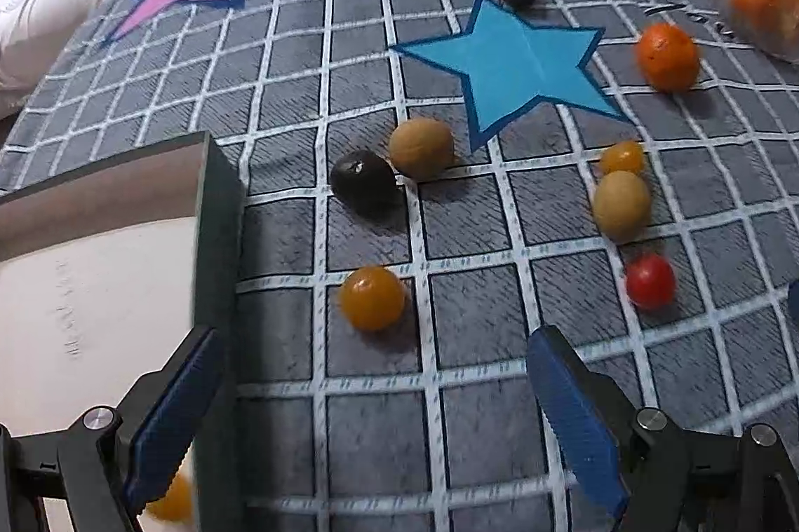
How broad is the brown fruit located at (423, 152)? Measure in cm. No need to be exact. Digits only.
Answer:
3
Along the viewing direction, how far away is the tangerine located at (668, 57)? Measure in cm. No need to be exact. Digits only.
Answer:
17
What's the distance to the tray from the camera position? Measure in cm. No need to be exact. Digits only.
Answer:
18
